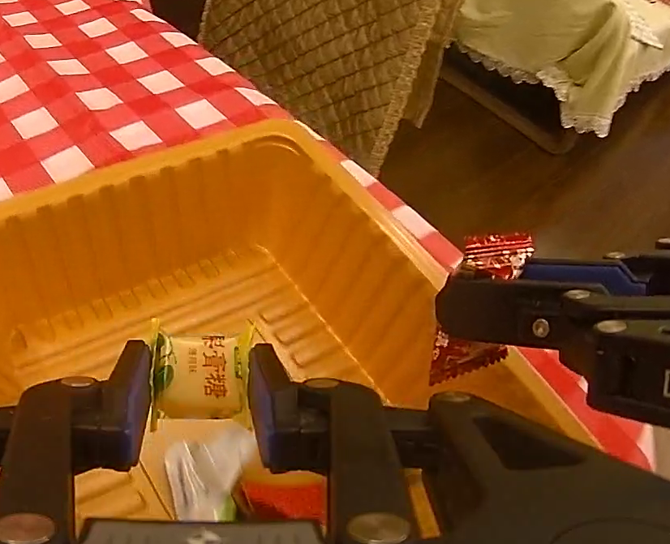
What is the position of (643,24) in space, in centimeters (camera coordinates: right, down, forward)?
(117.3, -83.6, 187.3)

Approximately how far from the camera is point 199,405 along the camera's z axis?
143mm

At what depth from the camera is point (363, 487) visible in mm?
75

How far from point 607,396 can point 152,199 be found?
0.237 metres

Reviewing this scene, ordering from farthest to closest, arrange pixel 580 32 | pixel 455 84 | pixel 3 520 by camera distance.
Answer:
pixel 455 84 > pixel 580 32 > pixel 3 520

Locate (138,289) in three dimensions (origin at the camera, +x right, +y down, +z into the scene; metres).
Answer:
(-0.106, 0.010, 0.316)

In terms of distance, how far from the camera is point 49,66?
0.429 m

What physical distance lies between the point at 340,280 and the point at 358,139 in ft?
2.099

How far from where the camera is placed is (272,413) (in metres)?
0.106

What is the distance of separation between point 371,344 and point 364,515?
245 millimetres

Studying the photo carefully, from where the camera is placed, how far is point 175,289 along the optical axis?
0.322 metres

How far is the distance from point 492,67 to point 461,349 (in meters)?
1.868

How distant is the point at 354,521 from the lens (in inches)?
2.62

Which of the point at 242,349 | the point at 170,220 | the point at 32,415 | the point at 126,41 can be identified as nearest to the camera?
the point at 32,415

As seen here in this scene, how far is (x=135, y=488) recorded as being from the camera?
0.248 metres

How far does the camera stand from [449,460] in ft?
0.291

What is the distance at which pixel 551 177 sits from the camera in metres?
1.865

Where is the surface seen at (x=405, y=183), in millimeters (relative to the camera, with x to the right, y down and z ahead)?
(202, -242, 1679)

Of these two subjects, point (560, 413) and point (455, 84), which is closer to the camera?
point (560, 413)

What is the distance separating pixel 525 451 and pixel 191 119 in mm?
391

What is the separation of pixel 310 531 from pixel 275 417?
0.134 feet

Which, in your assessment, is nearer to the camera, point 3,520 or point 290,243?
point 3,520

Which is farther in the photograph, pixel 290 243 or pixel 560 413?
pixel 290 243
